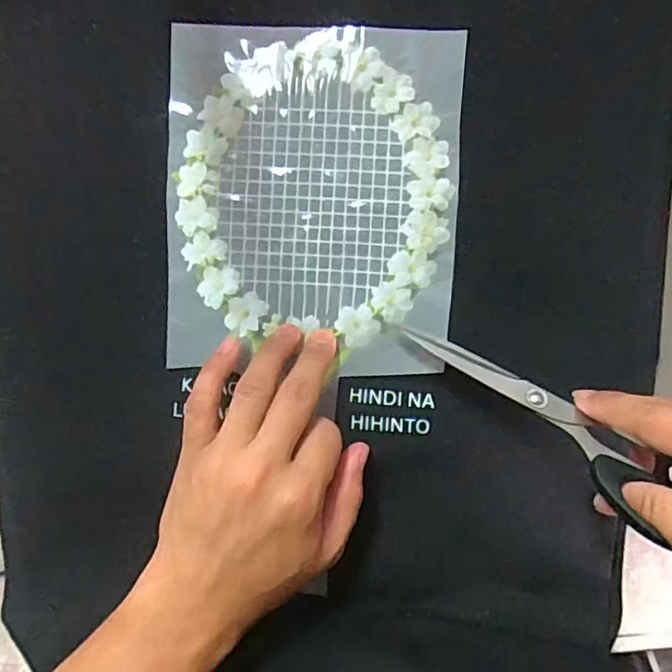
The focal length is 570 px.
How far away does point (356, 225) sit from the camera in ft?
1.065

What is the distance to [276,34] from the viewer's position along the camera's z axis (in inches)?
12.75

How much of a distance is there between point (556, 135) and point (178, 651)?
0.333m

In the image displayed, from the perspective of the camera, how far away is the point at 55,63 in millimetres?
344

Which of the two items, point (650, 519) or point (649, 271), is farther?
point (649, 271)

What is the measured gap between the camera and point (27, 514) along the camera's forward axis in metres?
0.359

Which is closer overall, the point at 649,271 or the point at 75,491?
the point at 649,271

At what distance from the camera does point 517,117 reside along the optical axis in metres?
0.316

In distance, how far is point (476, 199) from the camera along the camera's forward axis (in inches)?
12.67

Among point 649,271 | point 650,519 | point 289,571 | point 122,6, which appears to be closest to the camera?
point 650,519

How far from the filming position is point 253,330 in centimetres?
33.5

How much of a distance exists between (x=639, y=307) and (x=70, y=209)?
347mm

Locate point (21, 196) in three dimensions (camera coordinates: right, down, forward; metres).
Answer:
(-0.192, -0.085, 0.345)

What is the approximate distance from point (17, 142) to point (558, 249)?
327mm

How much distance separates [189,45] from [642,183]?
0.875 feet

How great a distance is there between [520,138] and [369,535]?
9.92 inches

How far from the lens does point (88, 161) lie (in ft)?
1.192

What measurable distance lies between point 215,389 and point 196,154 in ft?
0.453

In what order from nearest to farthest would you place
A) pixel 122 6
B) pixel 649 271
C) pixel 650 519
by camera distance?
pixel 650 519, pixel 649 271, pixel 122 6

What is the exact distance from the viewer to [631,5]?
30.1 centimetres

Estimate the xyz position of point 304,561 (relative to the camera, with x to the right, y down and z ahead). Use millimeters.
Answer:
(-16, 114, 285)

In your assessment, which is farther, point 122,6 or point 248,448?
point 122,6

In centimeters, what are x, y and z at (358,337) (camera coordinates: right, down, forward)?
(1.3, 0.1, 33.0)
